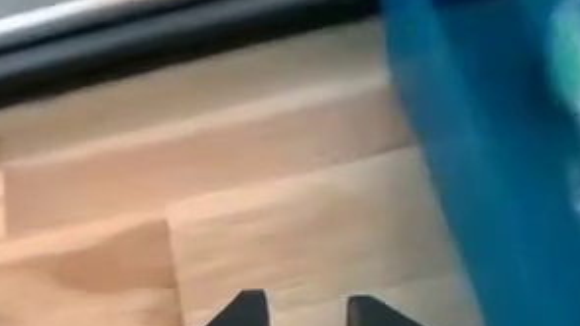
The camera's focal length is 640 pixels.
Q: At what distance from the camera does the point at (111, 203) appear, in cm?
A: 21 cm
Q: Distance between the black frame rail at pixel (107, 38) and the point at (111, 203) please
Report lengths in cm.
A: 6 cm
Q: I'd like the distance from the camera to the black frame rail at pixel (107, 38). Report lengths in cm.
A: 23 cm
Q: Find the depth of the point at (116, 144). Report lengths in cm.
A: 22 cm
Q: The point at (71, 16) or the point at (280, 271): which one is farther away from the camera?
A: the point at (71, 16)
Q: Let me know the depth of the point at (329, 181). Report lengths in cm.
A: 21 cm
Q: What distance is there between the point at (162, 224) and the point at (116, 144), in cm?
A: 4 cm
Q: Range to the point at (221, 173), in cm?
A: 21 cm
